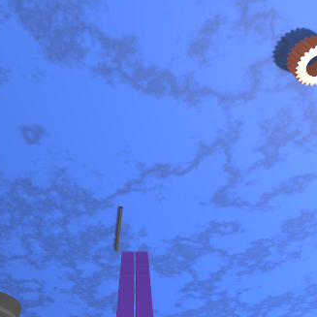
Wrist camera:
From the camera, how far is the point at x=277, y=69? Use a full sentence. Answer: The range from the camera to the point at x=277, y=69 is 8.4 in.
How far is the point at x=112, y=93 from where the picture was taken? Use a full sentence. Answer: From the lens, the point at x=112, y=93 is about 8.4 in away.
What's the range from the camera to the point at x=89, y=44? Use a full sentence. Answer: Judging by eye, the point at x=89, y=44 is 7.6 in from the camera.
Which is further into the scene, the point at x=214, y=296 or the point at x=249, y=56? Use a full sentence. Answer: Comparing the point at x=214, y=296 with the point at x=249, y=56, the object at greater depth is the point at x=214, y=296.
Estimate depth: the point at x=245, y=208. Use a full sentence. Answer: The z-distance from the camera to the point at x=245, y=208 is 11.8 in.
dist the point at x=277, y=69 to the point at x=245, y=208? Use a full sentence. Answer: The segment joining the point at x=277, y=69 and the point at x=245, y=208 has a length of 5.3 in.
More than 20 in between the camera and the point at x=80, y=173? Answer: no
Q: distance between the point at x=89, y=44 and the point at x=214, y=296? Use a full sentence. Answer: The real-world distance between the point at x=89, y=44 and the point at x=214, y=296 is approximately 13.6 in.
